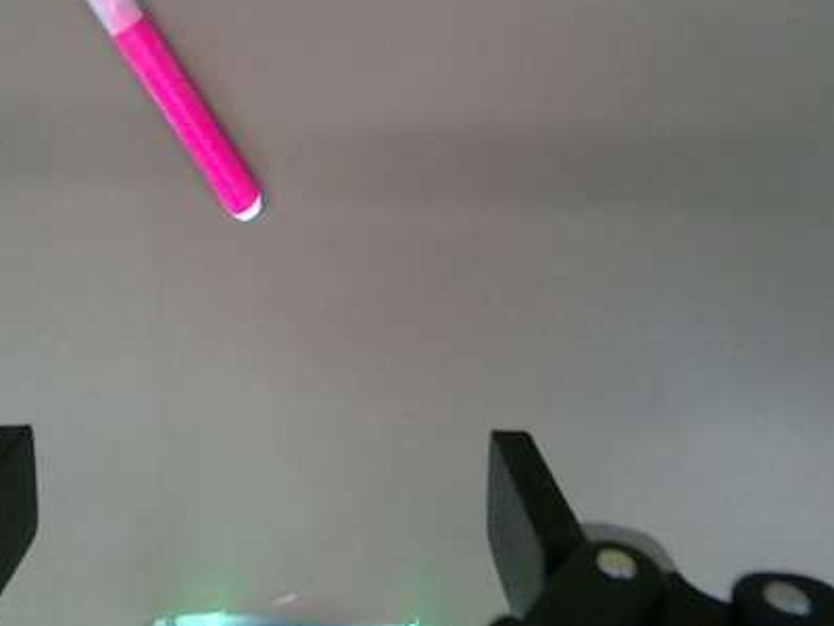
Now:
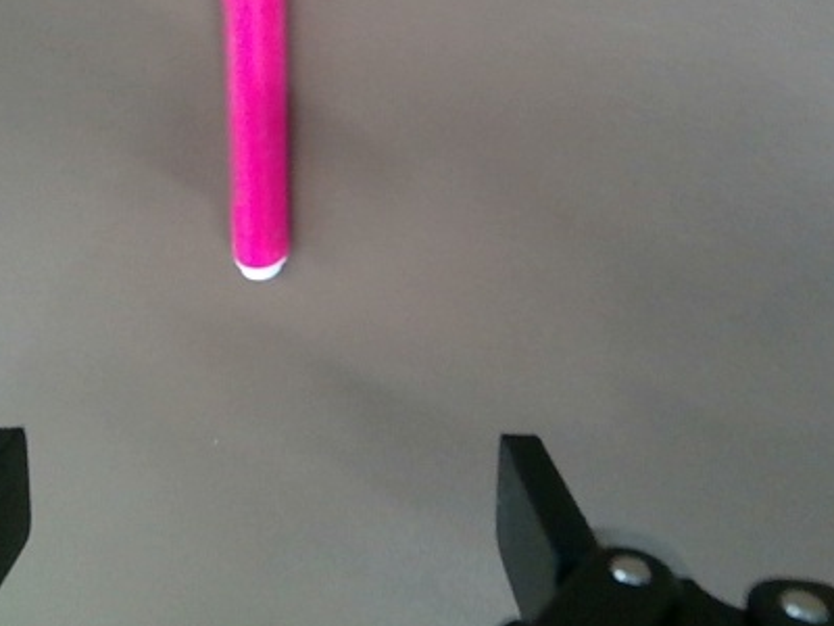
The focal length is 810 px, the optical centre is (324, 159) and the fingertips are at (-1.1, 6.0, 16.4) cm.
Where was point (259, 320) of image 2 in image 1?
[268, 244]
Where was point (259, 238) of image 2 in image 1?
[235, 193]
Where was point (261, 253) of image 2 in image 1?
[243, 201]
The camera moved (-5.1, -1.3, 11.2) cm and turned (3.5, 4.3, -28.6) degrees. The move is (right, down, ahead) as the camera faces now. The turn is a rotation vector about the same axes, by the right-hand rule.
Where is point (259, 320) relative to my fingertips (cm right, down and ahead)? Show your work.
Match in image 1: (268, 244)
Lens distortion: small
With the camera's turn undone = (268, 244) rotated by (-3.5, -4.3, 28.6) degrees = (162, 240)
Shift in x = 162 − 259 = -97 px
Pixels from centre = 162 − 324 = -162 px
Depth = (focal length × move right − pixels from centre × move ahead) ÷ shift = (810 × (-5.1) − (-162) × 11.2) ÷ (-97) = (-4131 − (-1814.4)) ÷ (-97) = -2316.6 ÷ (-97) = 23.9 cm
Right of the camera = (x − centre x) × depth ÷ focal length = (259 − 324) × 23.9 ÷ 810 = -1.9 cm
Down from the camera = (y − centre y) × depth ÷ focal length = (320 − 159) × 23.9 ÷ 810 = 4.8 cm
Offset = (right, down, depth) − fingertips = (-1.9, 4.8, 23.9) − (-1.1, 6.0, 16.4) = (-0.8, -1.2, 7.5) cm
Between the fingers? no
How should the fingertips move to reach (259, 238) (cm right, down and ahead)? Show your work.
Match in image 1: (235, 193)
Lens distortion: small
With the camera's turn undone = (235, 193) rotated by (-3.5, -4.3, 28.6) degrees = (157, 179)
Shift in x = 157 − 259 = -102 px
Pixels from centre = 157 − 324 = -167 px
Depth = (focal length × move right − pixels from centre × move ahead) ÷ shift = (810 × (-5.1) − (-167) × 11.2) ÷ (-102) = (-4131 − (-1870.4)) ÷ (-102) = -2260.6 ÷ (-102) = 22.2 cm
Right of the camera = (x − centre x) × depth ÷ focal length = (259 − 324) × 22.2 ÷ 810 = -1.8 cm
Down from the camera = (y − centre y) × depth ÷ focal length = (238 − 159) × 22.2 ÷ 810 = 2.2 cm
Offset = (right, down, depth) − fingertips = (-1.8, 2.2, 22.2) − (-1.1, 6.0, 16.4) = (-0.7, -3.8, 5.8) cm
Between the fingers? no
